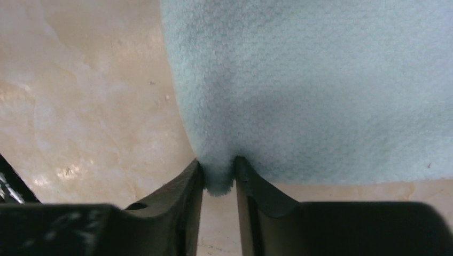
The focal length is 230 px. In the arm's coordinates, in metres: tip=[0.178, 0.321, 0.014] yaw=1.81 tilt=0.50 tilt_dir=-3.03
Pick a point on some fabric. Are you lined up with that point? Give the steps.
Fabric: at (313, 79)
Where the gripper would land: (220, 161)
Gap right in the image ~ 0.049 m
Gap up in the image ~ 0.054 m
Image right, in the arm's axes = (cos(yaw), sin(yaw)) = (cos(1.81), sin(1.81)) = (-0.237, 0.972)
Image up, in the arm's axes = (-sin(yaw), cos(yaw)) = (-0.972, -0.237)
Move = gap right * image right + gap up * image up = 0.049 * (-0.237, 0.972) + 0.054 * (-0.972, -0.237) = (-0.064, 0.035) m
Goal = tip + move = (0.178, 0.321) + (-0.064, 0.035) = (0.114, 0.356) m
Distance to move = sqrt((-0.064)**2 + 0.035**2) = 0.073 m
Lined up (within 0.02 m)? 0.073 >= 0.02, so no
